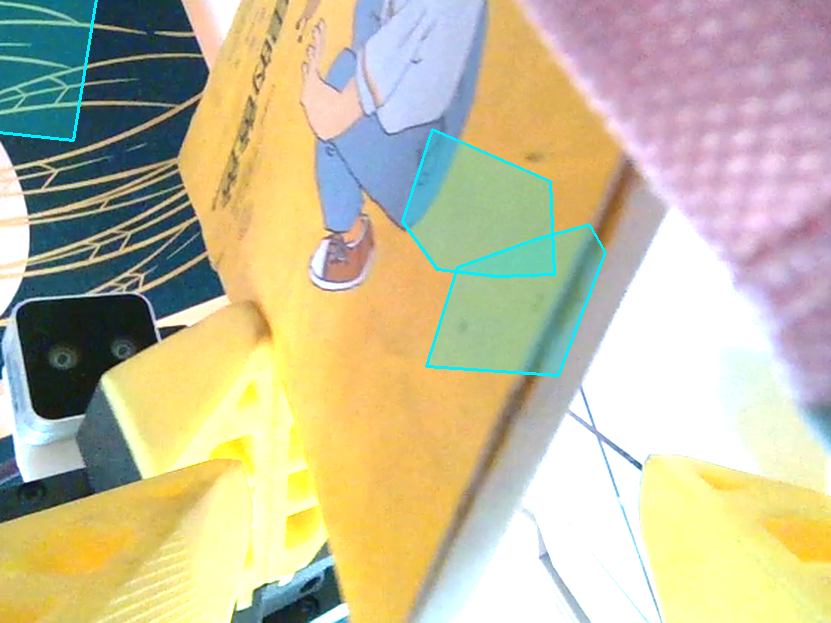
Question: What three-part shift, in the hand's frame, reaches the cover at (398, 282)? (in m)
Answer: Left 0.006 meters; up 0.035 meters; forward 0.005 meters.

